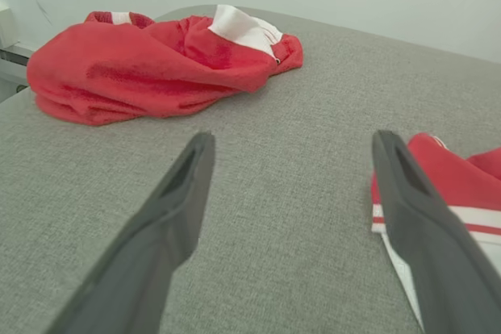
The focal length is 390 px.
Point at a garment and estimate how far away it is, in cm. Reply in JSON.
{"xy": [125, 68], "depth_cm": 27.2}
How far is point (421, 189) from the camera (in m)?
0.086
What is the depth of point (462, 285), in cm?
6.5
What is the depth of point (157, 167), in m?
0.257
